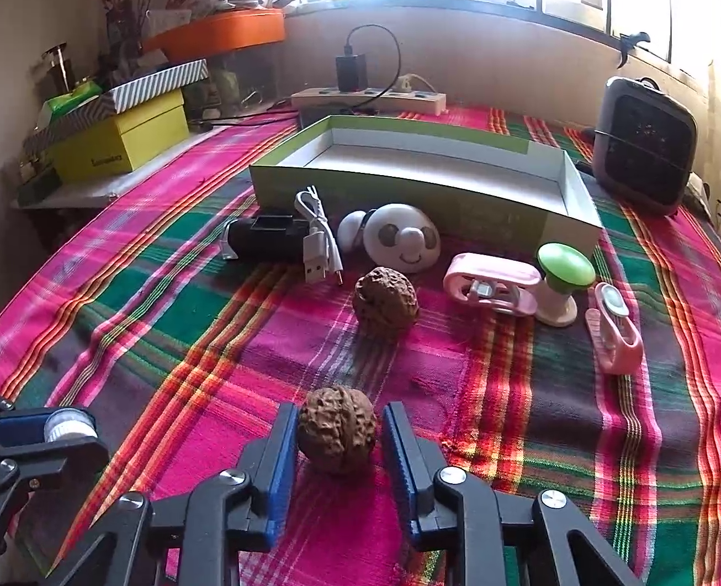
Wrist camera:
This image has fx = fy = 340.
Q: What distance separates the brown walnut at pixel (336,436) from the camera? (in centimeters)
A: It's 10.1 centimeters away.
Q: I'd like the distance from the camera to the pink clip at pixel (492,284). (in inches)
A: Maybe 6.4 inches.
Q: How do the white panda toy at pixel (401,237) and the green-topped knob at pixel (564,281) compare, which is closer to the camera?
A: Should be the green-topped knob.
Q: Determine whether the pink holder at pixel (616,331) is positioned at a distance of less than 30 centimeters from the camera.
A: Yes.
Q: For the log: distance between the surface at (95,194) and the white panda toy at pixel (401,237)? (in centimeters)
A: Around 44.9 centimeters, point to point.
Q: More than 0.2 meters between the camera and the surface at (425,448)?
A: No.
